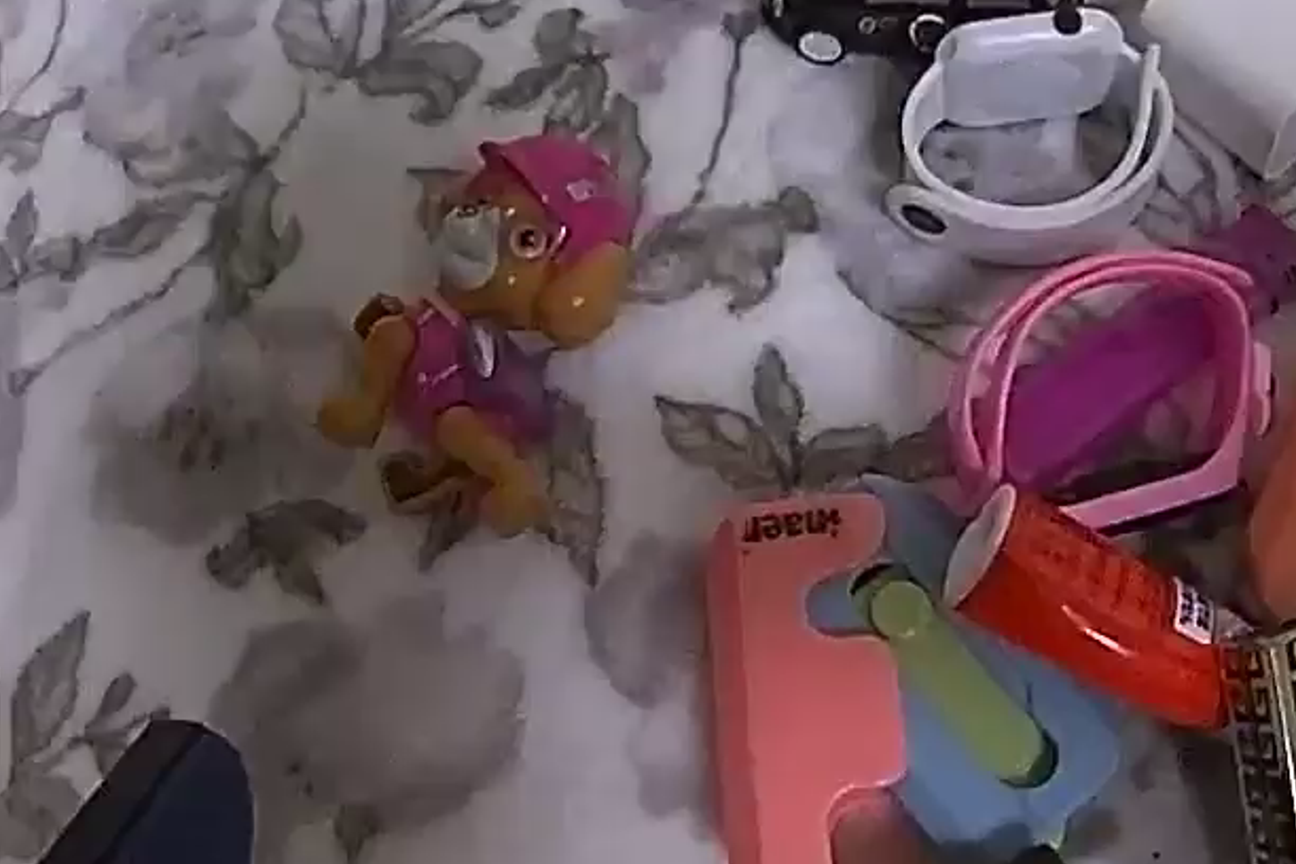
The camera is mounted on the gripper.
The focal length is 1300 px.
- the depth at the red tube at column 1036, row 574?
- About 19.7 centimetres
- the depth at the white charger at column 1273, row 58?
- About 25.6 centimetres
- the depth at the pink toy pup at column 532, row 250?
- About 24.9 centimetres
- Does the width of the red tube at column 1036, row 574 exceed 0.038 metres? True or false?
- False
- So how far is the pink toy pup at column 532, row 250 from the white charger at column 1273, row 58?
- About 15.8 centimetres
